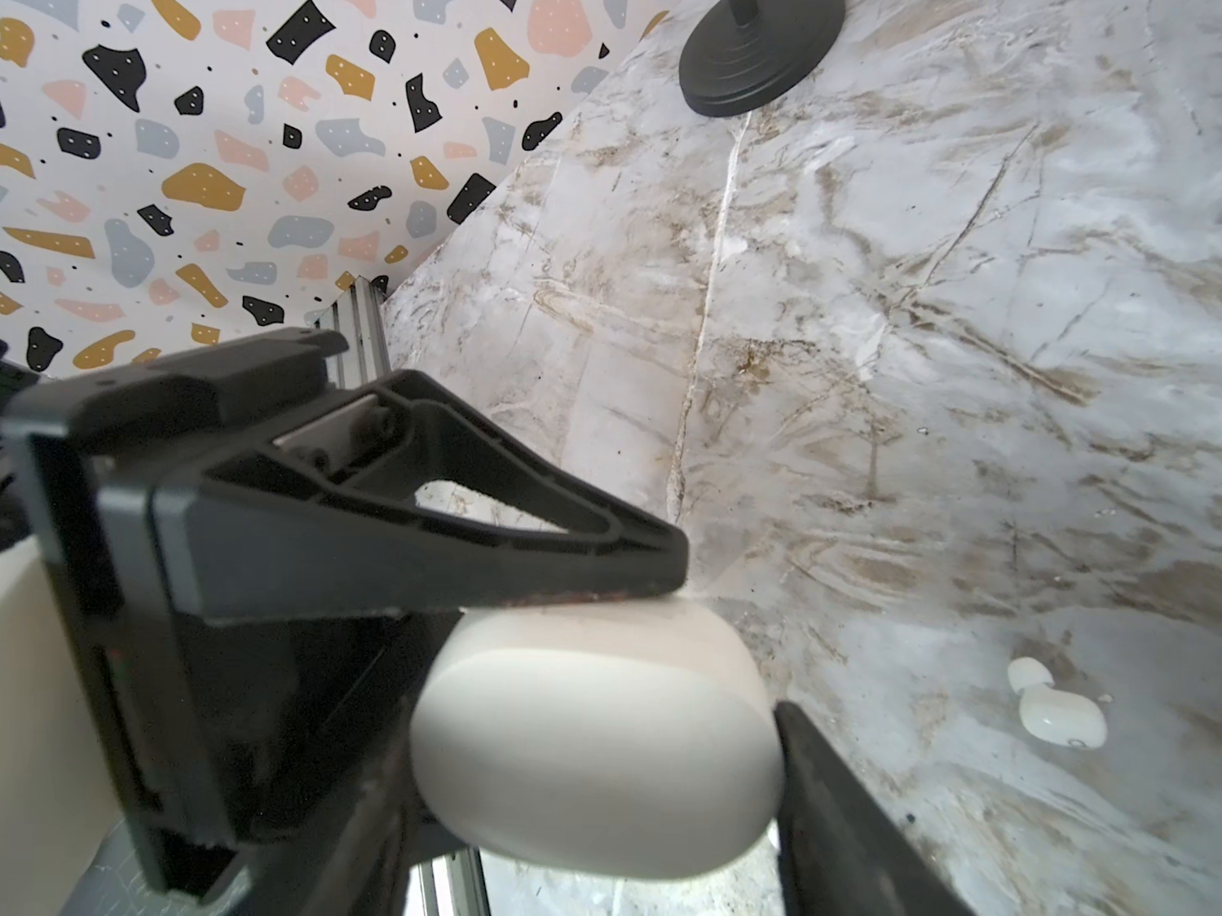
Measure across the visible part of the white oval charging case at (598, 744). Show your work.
Actual size ~ 5.7 cm
Edge pixels: (411, 756), (778, 733)
Apparent size = sqrt((778 - 411)**2 + (756 - 733)**2) = 368 px
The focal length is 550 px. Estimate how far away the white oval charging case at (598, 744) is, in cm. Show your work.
Distance = focal length * actual size / apparent size = 550 * 5.7 / 368 = 8.5 cm
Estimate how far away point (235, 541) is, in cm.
8.1
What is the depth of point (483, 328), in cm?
44.8
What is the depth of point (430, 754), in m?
0.09
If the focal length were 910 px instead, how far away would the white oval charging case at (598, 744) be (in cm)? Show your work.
Distance = focal length * actual size / apparent size = 910 * 5.7 / 368 = 14.1 cm
